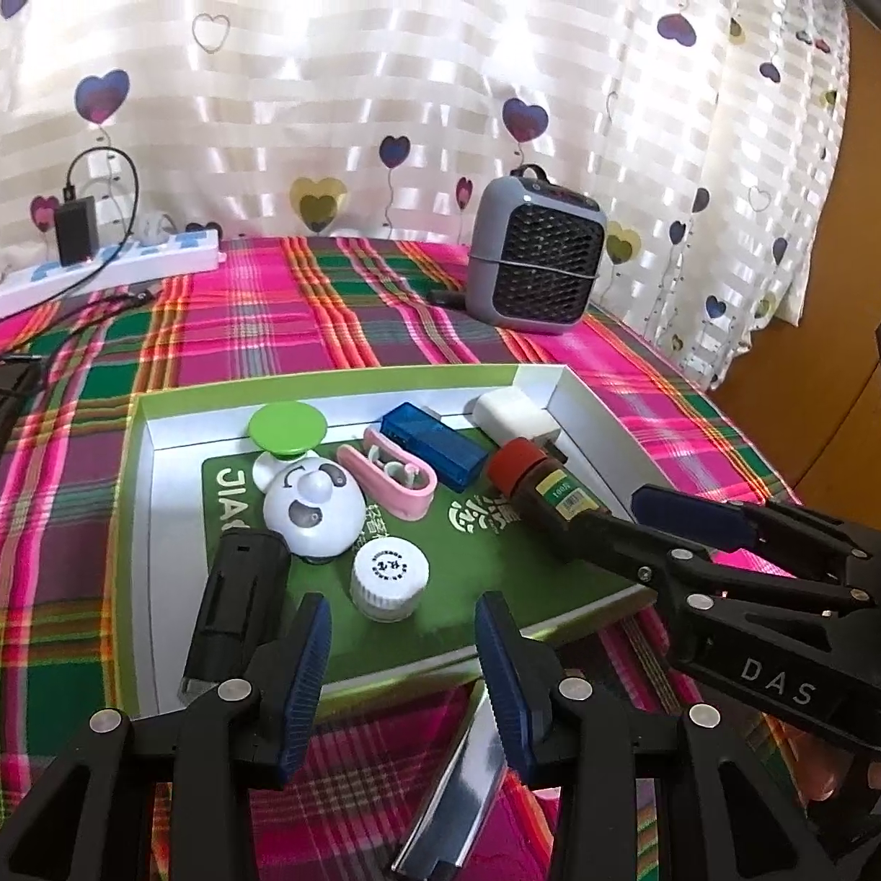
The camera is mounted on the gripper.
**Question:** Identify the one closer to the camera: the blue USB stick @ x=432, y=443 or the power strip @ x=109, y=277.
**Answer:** The blue USB stick is nearer the lens.

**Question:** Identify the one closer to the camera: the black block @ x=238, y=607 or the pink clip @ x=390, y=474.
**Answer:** The black block is nearer the lens.

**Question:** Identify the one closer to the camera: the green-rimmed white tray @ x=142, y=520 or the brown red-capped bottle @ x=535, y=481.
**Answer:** The green-rimmed white tray is nearer the lens.

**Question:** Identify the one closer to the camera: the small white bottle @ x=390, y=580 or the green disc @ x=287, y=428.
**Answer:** The small white bottle is nearer the lens.

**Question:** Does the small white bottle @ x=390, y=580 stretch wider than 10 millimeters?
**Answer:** Yes

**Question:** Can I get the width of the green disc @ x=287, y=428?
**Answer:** Roughly 3.3 centimeters.

